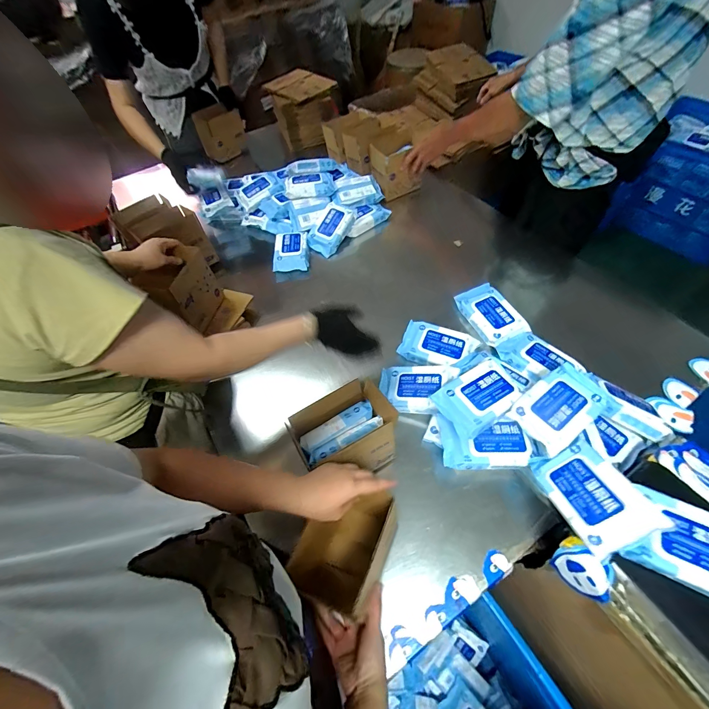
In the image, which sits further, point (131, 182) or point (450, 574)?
point (131, 182)

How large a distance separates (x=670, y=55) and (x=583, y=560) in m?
0.94

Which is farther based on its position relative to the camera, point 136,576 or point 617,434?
point 617,434

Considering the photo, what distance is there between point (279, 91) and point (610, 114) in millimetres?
1215

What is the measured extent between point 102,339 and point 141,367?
3.04 inches

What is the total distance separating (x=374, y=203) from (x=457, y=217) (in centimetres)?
53.8

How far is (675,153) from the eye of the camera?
1527 mm

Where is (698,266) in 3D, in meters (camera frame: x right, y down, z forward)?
(1.895, -0.482, 1.744)

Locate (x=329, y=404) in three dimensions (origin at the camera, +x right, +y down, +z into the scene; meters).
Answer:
(-0.048, 0.093, 0.596)

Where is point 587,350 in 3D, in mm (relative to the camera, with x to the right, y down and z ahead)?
(890, -14, 1212)

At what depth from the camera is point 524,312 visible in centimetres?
124.5

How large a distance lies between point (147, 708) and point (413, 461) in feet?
1.80

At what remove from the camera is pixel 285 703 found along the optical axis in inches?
8.51

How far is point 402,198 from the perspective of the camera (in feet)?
3.65

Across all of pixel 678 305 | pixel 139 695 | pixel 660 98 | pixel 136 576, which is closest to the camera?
pixel 139 695

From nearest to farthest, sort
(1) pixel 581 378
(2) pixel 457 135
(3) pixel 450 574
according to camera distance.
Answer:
(3) pixel 450 574, (1) pixel 581 378, (2) pixel 457 135

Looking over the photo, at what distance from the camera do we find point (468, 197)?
4.426 feet

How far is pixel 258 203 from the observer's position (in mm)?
1077

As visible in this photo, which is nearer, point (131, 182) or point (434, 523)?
point (434, 523)

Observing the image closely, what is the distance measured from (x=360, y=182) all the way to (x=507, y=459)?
3.067ft

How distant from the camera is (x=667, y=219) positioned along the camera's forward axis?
1720 millimetres

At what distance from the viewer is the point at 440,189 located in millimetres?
1325

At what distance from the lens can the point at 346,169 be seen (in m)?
1.13
